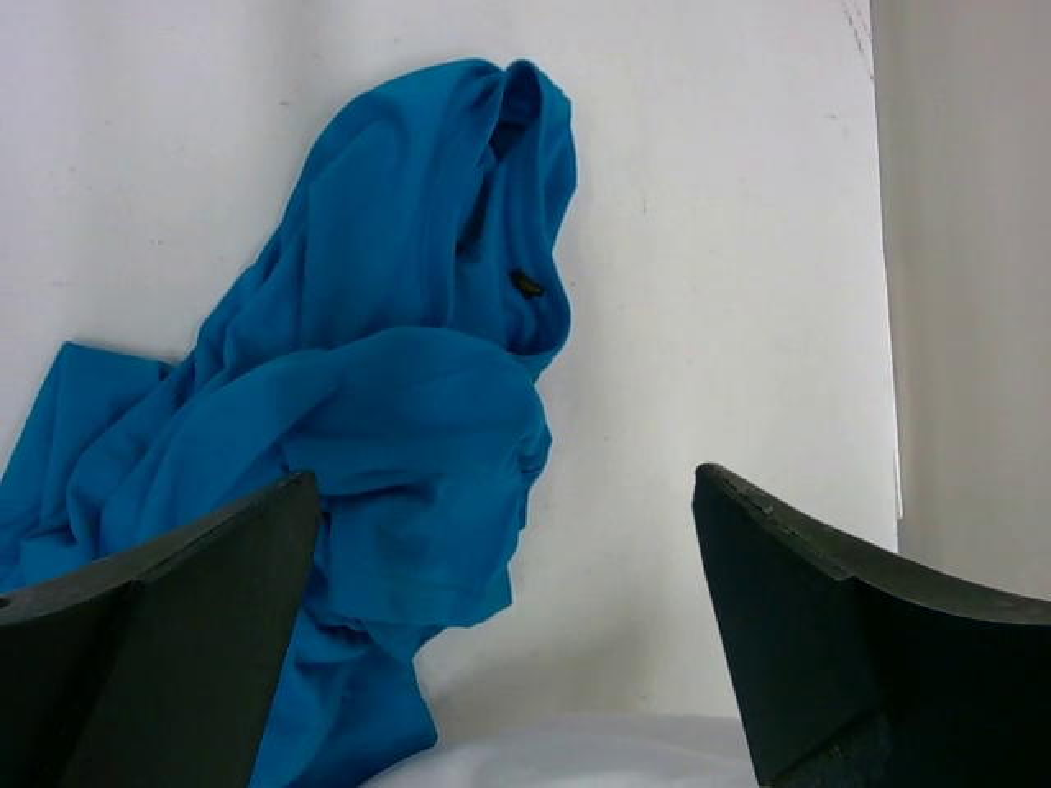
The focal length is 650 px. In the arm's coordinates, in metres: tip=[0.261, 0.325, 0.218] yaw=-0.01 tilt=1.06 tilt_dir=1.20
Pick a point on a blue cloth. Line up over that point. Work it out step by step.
Blue cloth: at (373, 357)
Spot straight below the gripper: (342, 472)
Gap right in the picture ≈ 0.011 m
Gap up in the picture ≈ 0.047 m
Picture right, in the arm's axes = (cos(yaw), sin(yaw)) = (cos(-0.01), sin(-0.01)) = (1.000, -0.010)
Picture up, in the arm's axes = (-sin(yaw), cos(yaw)) = (0.010, 1.000)
Move = gap right * picture right + gap up * picture up = 0.011 * (1.000, -0.010) + 0.047 * (0.010, 1.000) = (0.011, 0.047) m
Goal = tip + move = (0.261, 0.325) + (0.011, 0.047) = (0.272, 0.372) m
Length of the move = sqrt(0.011^2 + 0.047^2) = 0.048 m
Already lined up (within 0.02 m)? 0.048 >= 0.02, so no
